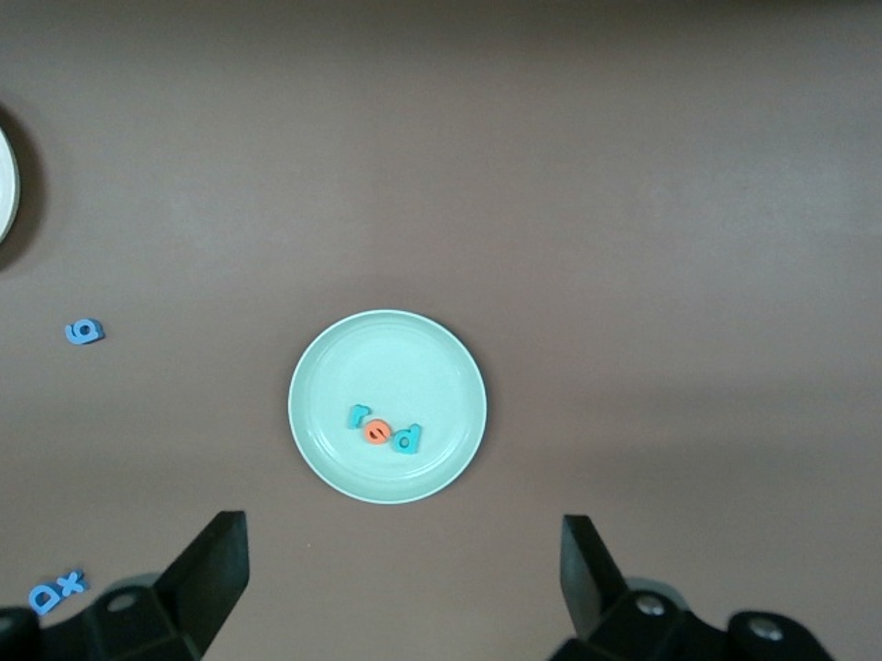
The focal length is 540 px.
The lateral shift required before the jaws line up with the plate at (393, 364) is 38 mm to the left.
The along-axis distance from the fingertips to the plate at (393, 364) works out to 386 mm.
